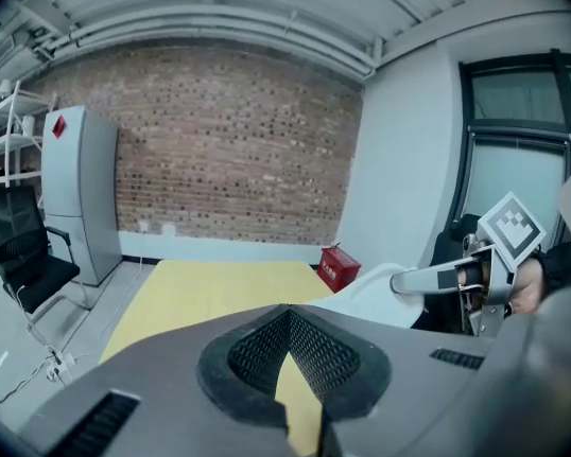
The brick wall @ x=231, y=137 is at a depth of 1.34 metres.
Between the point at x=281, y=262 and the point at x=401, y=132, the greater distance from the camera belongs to the point at x=401, y=132.
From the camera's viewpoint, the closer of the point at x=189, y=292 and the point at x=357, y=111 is the point at x=189, y=292.
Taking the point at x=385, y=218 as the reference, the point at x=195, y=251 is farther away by 0.25 metres.
